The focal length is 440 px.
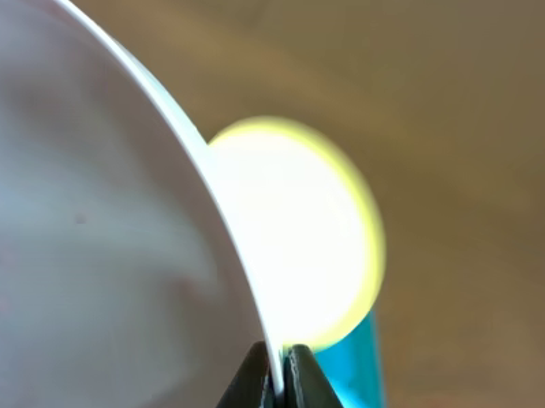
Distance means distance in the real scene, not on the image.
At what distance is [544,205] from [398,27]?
470mm

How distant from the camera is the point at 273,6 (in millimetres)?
503

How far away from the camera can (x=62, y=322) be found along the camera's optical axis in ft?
0.400

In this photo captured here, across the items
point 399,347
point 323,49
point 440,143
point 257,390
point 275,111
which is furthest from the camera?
point 440,143

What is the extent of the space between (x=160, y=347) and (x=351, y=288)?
0.290 meters

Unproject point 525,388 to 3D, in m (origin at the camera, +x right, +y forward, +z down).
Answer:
(0.283, 0.486, 0.206)

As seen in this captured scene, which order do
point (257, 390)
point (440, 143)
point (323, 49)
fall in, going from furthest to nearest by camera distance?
point (440, 143), point (323, 49), point (257, 390)

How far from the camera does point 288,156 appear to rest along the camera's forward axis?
1.332 feet

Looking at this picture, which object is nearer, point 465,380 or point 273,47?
point 465,380

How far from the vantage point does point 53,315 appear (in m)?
0.122

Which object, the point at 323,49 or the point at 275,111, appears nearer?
the point at 275,111

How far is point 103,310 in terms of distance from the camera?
118 millimetres

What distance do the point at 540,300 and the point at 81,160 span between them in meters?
0.660

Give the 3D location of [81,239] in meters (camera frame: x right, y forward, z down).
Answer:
(-0.051, 0.118, 0.009)

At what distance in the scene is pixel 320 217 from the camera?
0.408 metres

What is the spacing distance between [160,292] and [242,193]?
0.267 metres

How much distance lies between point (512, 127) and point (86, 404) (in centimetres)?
71.5

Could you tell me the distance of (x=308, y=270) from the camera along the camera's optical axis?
38.0 centimetres

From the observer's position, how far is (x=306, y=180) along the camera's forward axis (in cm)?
41.0

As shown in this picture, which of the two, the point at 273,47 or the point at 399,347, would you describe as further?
the point at 273,47

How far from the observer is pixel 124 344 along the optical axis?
117 millimetres

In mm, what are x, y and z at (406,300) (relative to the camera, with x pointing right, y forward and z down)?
(136, 447, 98)

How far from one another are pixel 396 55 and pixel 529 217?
14.66 inches
